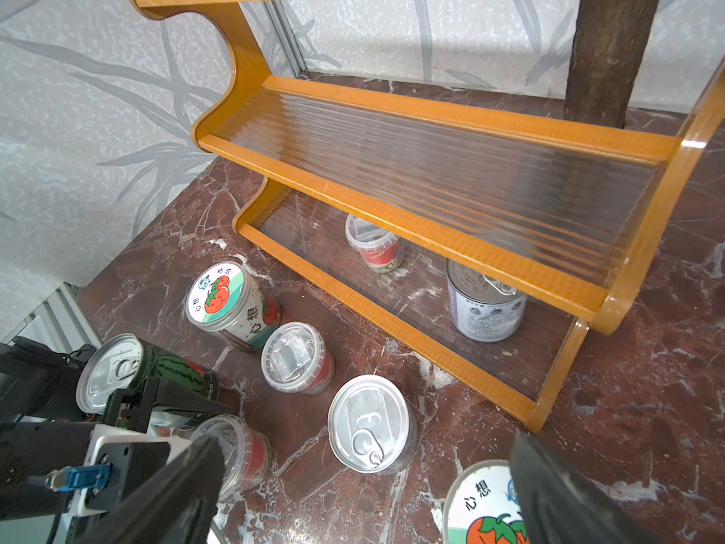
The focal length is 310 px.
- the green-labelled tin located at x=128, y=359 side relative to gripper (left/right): left
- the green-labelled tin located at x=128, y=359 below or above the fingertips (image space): above
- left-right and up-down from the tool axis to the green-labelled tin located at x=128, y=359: 244 millimeters left / 124 millimeters down
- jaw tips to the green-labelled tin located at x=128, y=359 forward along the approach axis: 179 millimeters
